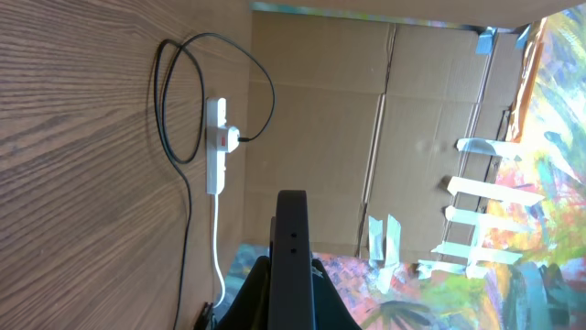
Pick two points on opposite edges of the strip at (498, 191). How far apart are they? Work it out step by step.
True size ≈ 32.7 cm
Endpoints: (448, 185), (543, 198)
Size in pixels = √((543 − 448)² + (198 − 185)²) = 96 px
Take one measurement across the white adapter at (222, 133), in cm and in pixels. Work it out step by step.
True size ≈ 20.2 cm
Endpoints: (222, 98), (222, 189)
Size in pixels = 189 − 98 = 91 px
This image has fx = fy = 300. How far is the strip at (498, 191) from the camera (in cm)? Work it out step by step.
Depth = focal length × true size ÷ size in pixels = 300 × 32.7 ÷ 96 = 102.2 cm
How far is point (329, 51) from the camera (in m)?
0.920
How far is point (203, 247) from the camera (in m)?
0.665
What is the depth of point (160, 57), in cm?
39.1
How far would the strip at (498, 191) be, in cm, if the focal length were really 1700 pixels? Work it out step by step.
Depth = focal length × true size ÷ size in pixels = 1700 × 32.7 ÷ 96 = 579.1 cm
